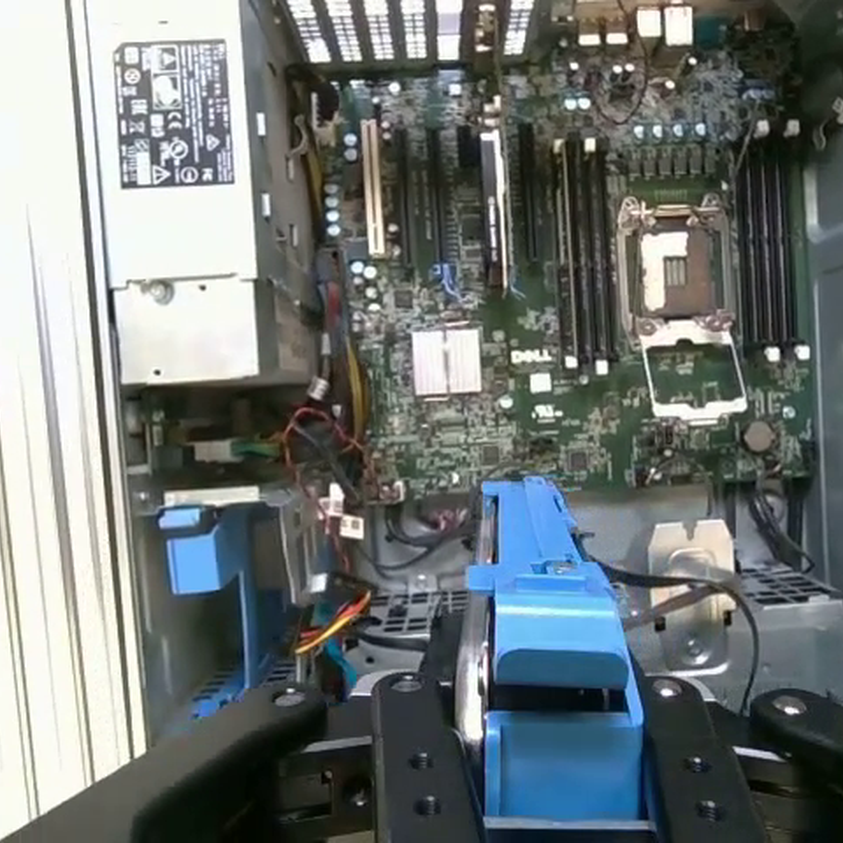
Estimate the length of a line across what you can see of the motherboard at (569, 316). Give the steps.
Real size ≈ 29.4 cm
Opposite edges: (553, 46), (580, 488)
Size in pixels = √((580 − 553)² + (488 − 46)²) = 443 px
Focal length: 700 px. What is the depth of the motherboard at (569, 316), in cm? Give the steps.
Depth = focal length × real size / size in pixels = 700 × 29.4 / 443 = 46.5 cm
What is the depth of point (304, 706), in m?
0.105
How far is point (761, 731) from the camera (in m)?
0.109
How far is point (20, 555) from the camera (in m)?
0.479
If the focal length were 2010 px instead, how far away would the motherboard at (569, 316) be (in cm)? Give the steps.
Depth = focal length × real size / size in pixels = 2010 × 29.4 / 443 = 133.4 cm
